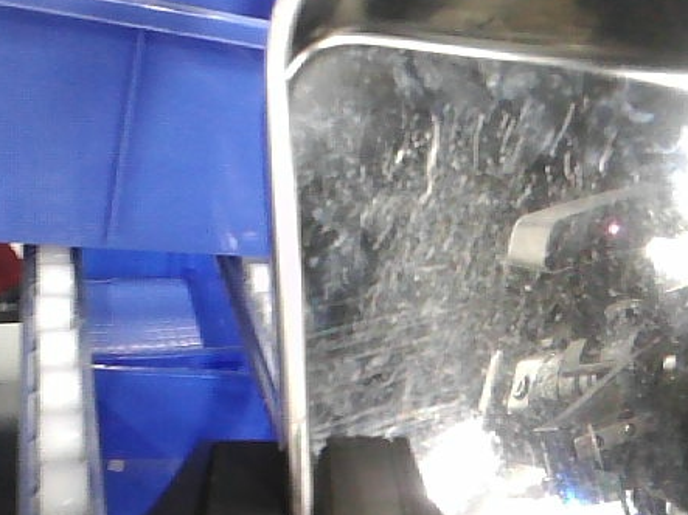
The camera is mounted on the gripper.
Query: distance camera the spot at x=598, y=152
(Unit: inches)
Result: 6.9 in
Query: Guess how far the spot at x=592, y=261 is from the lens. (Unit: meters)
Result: 0.175 m
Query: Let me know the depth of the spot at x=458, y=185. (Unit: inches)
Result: 6.3 in
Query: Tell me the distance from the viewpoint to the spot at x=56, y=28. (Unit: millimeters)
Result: 401 mm
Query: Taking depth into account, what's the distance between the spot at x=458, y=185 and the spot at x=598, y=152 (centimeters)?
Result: 3.6 cm
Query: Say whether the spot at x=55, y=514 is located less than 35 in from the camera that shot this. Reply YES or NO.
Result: YES
